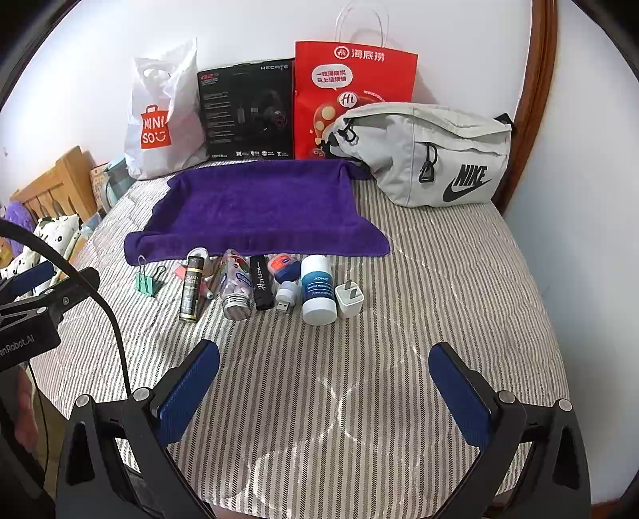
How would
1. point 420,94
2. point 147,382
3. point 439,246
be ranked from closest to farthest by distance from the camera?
point 147,382, point 439,246, point 420,94

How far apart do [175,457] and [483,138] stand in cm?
67.2

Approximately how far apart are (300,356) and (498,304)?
280 millimetres

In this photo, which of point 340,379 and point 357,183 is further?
point 357,183

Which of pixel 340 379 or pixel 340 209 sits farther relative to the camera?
pixel 340 209

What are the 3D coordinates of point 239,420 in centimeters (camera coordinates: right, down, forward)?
(-8.1, 14.1, 19.3)

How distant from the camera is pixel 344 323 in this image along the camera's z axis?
26.7 cm

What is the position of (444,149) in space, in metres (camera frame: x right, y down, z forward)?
(0.197, -0.202, 0.334)

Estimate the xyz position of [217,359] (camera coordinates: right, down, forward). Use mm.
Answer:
(-51, 42, 104)

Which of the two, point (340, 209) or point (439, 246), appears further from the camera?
point (340, 209)

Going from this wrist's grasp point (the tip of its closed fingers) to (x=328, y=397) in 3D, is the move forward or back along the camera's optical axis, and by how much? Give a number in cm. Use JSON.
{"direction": "forward", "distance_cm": 8.5}

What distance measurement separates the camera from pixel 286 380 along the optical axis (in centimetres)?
22.2

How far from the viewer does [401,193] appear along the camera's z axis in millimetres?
385

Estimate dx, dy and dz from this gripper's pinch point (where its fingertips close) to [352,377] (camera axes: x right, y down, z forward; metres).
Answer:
(0.026, 0.068, 0.097)

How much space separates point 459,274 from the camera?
1.039ft

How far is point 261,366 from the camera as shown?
0.230 m

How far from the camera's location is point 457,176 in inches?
14.03

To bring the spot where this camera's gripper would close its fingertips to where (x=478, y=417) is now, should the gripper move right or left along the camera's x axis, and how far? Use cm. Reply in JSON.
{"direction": "right", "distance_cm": 5.1}

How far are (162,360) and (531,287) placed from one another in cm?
54.8

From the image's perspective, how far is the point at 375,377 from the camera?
228 millimetres

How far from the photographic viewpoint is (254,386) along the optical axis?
21.6cm

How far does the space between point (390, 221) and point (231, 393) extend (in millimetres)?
332

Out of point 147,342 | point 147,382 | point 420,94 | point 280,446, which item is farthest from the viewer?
point 420,94

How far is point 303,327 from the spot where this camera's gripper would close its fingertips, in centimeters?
13.7

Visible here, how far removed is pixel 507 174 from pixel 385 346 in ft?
2.037

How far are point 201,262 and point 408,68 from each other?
482 millimetres

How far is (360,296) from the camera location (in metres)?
0.260
